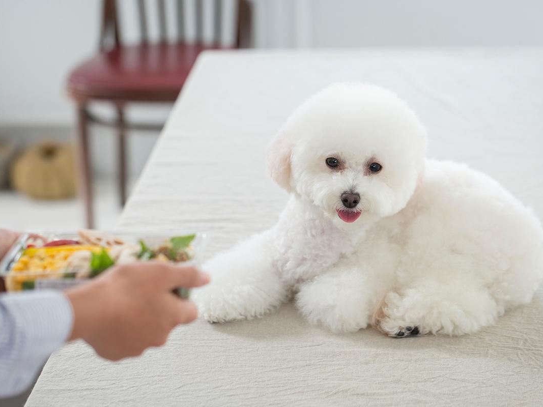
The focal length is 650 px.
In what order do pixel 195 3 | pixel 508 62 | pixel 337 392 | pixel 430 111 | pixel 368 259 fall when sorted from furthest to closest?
pixel 195 3 → pixel 508 62 → pixel 430 111 → pixel 368 259 → pixel 337 392

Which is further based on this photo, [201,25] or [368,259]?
[201,25]

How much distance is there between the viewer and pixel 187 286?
2.48 feet

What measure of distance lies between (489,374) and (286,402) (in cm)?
28

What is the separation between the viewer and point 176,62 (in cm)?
264

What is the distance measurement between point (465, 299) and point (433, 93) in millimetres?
1117

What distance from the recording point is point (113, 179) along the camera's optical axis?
137 inches

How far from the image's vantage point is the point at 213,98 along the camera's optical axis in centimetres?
196

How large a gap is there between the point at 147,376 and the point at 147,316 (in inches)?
7.8

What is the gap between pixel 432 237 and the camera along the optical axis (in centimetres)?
101

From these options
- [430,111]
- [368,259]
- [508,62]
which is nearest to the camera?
[368,259]

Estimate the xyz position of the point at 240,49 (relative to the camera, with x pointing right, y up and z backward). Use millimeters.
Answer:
(-135, 669, -2821)

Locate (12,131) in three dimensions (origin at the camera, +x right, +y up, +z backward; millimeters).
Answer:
(-1364, 383, -3429)

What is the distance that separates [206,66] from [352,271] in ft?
4.65

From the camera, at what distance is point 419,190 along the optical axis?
3.45 ft

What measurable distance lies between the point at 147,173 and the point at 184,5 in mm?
1643

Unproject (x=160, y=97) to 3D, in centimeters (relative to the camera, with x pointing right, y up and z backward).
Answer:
(-42, 40, -245)

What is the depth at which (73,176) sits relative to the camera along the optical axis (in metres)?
3.21

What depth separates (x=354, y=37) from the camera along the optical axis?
10.8 ft

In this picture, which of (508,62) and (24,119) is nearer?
(508,62)

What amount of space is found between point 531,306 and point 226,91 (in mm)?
1232

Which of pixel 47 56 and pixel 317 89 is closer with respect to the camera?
pixel 317 89

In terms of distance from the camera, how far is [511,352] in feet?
3.06
